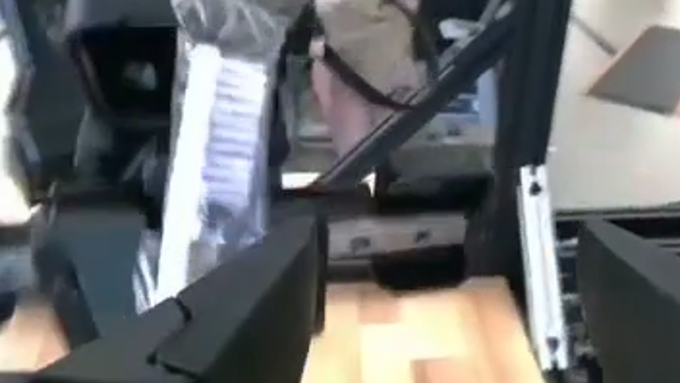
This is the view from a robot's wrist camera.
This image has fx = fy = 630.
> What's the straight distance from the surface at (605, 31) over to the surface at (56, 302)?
4279mm
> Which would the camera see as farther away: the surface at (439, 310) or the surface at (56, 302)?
the surface at (439, 310)
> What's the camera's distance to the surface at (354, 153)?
484mm
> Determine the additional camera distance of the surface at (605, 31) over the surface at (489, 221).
3371mm
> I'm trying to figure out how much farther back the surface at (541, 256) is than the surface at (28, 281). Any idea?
304mm
